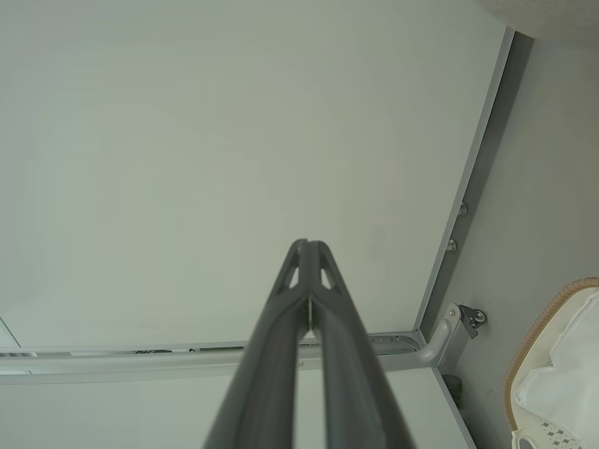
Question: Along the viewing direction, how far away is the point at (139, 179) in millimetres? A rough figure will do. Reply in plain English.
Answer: It's roughly 615 millimeters from the lens.

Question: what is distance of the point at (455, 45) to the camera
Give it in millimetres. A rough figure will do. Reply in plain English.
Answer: The point at (455, 45) sits about 533 millimeters away.

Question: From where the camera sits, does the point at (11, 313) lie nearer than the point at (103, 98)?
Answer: No

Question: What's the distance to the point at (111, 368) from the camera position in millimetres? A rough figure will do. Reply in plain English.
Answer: Approximately 781 millimeters.

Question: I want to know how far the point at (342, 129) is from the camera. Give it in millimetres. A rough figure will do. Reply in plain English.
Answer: Around 599 millimeters.

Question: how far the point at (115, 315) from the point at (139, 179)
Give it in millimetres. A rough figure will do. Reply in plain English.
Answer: Looks like 416 millimeters.

